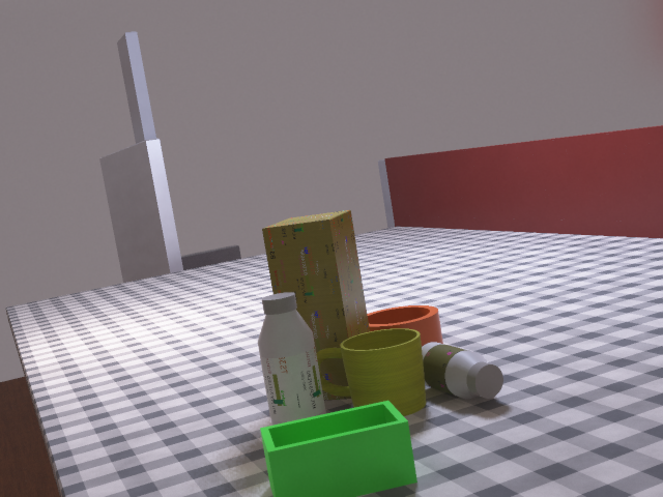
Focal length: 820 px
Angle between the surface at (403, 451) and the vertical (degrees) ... 0
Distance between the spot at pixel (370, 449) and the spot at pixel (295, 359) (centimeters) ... 15
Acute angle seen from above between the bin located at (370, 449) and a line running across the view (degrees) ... 11
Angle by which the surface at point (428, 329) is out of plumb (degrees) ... 0
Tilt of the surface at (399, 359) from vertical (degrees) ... 2
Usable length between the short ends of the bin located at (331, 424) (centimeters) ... 9
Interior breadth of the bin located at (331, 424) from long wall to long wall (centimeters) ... 4
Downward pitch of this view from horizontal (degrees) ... 7
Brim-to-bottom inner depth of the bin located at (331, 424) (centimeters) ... 4
